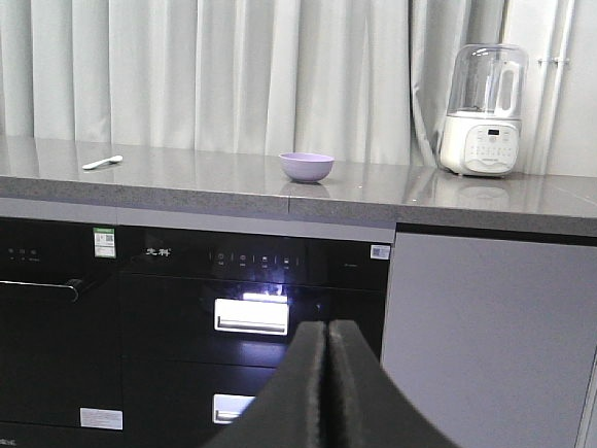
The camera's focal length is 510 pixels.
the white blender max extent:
36 centimetres
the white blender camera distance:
146 centimetres
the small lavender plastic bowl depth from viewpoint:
118 centimetres
